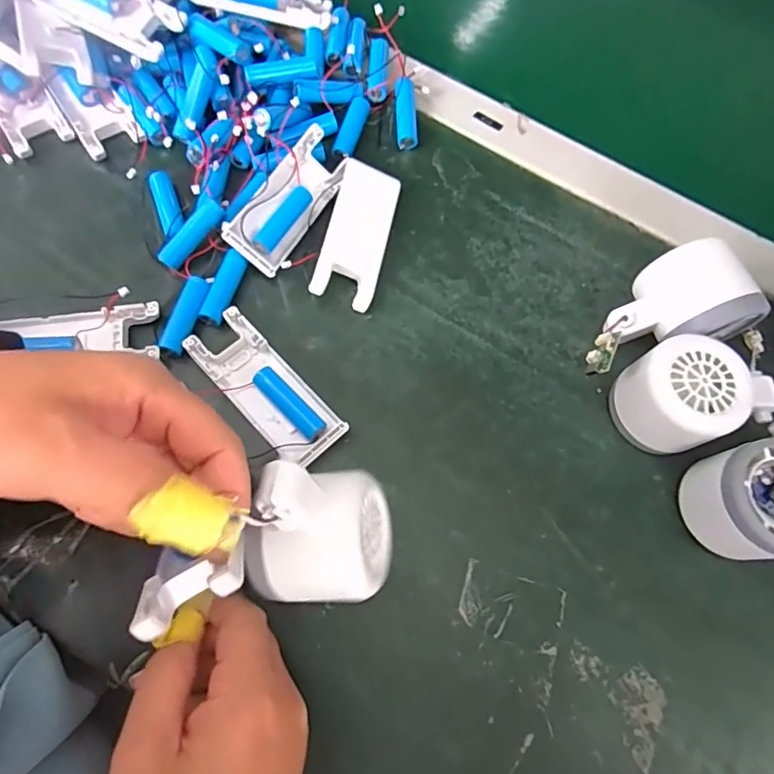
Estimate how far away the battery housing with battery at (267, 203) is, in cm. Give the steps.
Edges: (322, 131), (224, 241)
Real size ≈ 9.7 cm
Apparent size = √((322 - 224)² + (241 - 131)²) = 147 px
Focal length ≈ 530 px
Distance from the camera = focal length · real size / apparent size = 530 · 9.7 / 147 = 35.0 cm
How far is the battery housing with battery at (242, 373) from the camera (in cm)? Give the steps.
Edges: (190, 335), (311, 462)
Real size ≈ 10.4 cm
Apparent size = √((311 - 190)² + (462 - 335)²) = 175 px
Distance from the camera = focal length · real size / apparent size = 530 · 10.4 / 175 = 31.5 cm
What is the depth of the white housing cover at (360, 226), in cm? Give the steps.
Edges: (353, 158), (318, 296)
Real size ≈ 9.4 cm
Apparent size = √((353 - 318)² + (296 - 158)²) = 142 px
Distance from the camera = focal length · real size / apparent size = 530 · 9.4 / 142 = 35.1 cm
